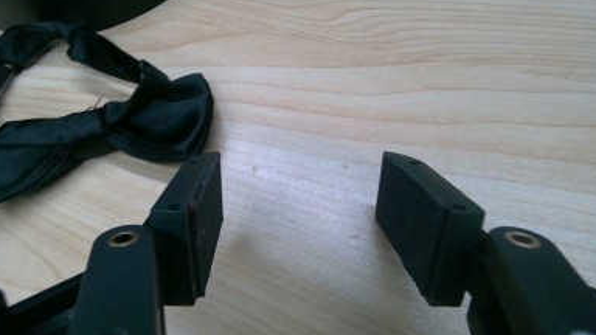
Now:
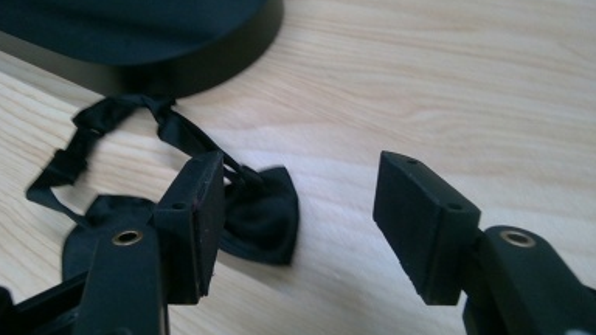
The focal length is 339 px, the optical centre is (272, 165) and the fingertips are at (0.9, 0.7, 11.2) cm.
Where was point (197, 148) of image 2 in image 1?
[109, 65]
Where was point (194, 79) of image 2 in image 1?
[116, 8]
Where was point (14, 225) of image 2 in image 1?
out of view
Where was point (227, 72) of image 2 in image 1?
[150, 1]
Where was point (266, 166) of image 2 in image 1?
[181, 76]
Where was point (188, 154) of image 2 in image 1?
[104, 73]
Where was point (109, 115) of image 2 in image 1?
[22, 47]
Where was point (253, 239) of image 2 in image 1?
[160, 140]
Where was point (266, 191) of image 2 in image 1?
[177, 95]
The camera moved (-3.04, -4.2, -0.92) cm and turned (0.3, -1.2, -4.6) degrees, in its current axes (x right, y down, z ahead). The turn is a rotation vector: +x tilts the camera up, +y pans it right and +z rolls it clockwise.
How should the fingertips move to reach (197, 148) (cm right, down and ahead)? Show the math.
In image 1: (109, 65)
Lens distortion: small
Without the rotation = (109, 65) rotated by (-0.3, 1.2, 4.6) degrees = (126, 56)
Shift in y = 56 - 148 = -92 px
Pixels from centre = 56 - 165 = -109 px
Depth = (focal length * move down - pixels from centre * move ahead) / shift = (339 * (-4.2) - (-109) * (-0.92)) / (-92) = (-1423.8 - 100.28) / (-92) = -1524.08 / (-92) = 16.6 cm
Right of the camera = (x - centre x) * depth / focal length = (197 - 272) * 16.6 / 339 = -3.7 cm
Down from the camera = (y - centre y) * depth / focal length = (148 - 165) * 16.6 / 339 = -0.8 cm
From the fingertips = (right, down, depth) - fingertips = (-3.7, -0.8, 16.6) - (0.9, 0.7, 11.2) = (-4.6, -1.5, 5.4) cm
Between the fingers? no
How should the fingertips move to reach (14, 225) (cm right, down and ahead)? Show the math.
In image 1: out of view, so can't triangulate
Depth by eye: about 16.5 cm
Right of the camera: about -12.7 cm
Down from the camera: about 3.0 cm
From the fingertips = (right, down, depth) - fingertips = (-12.7, 3.0, 16.5) - (0.9, 0.7, 11.2) = (-13.6, 2.3, 5.3) cm
Between the fingers? no
